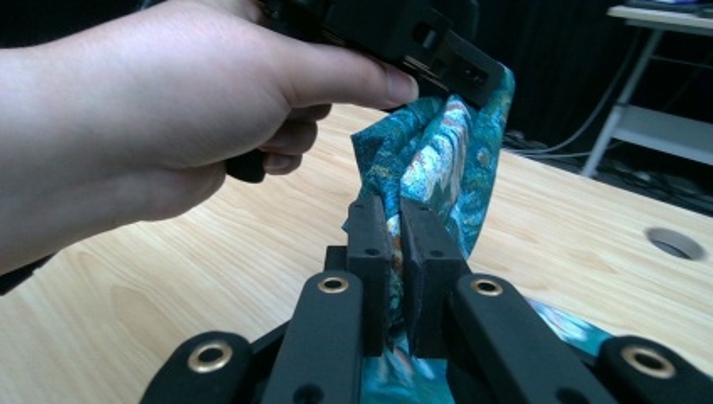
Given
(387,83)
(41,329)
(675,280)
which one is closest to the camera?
(387,83)

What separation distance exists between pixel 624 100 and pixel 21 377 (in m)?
1.907

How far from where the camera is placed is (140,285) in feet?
0.936

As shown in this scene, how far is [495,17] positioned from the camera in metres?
1.932

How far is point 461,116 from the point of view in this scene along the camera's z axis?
0.150 meters

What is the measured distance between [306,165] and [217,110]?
13.45 inches

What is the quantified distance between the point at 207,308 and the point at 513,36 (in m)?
2.080

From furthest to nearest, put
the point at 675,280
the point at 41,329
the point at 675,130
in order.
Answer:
the point at 675,130 > the point at 675,280 > the point at 41,329

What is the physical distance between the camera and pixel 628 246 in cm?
35.8

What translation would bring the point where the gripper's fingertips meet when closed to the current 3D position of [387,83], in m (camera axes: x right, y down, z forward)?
(0.004, -0.053, 0.032)

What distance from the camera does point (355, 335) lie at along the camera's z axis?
0.056m

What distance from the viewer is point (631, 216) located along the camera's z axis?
15.84 inches

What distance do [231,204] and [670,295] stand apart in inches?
16.11

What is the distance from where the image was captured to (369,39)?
13.1 centimetres

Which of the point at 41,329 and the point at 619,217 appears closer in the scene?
the point at 41,329

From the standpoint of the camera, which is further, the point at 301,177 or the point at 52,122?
the point at 301,177

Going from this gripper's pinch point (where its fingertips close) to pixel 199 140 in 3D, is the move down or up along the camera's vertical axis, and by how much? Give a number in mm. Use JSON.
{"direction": "up", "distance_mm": 26}

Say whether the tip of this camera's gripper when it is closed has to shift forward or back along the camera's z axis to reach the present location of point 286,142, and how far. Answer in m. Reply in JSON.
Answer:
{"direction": "forward", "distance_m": 0.052}

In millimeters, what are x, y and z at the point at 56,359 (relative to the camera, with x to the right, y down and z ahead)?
(-191, 101, 232)

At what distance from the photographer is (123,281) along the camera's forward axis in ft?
0.940

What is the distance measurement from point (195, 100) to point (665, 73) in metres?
1.921

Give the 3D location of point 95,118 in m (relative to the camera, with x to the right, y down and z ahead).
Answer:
(-0.073, -0.023, 0.102)

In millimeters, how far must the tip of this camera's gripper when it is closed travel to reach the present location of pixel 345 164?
356

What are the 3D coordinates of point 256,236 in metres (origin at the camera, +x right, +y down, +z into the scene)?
(-0.092, 0.032, 0.340)

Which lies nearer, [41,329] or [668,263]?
[41,329]

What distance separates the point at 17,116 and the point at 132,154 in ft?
0.088

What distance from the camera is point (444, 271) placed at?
0.074m
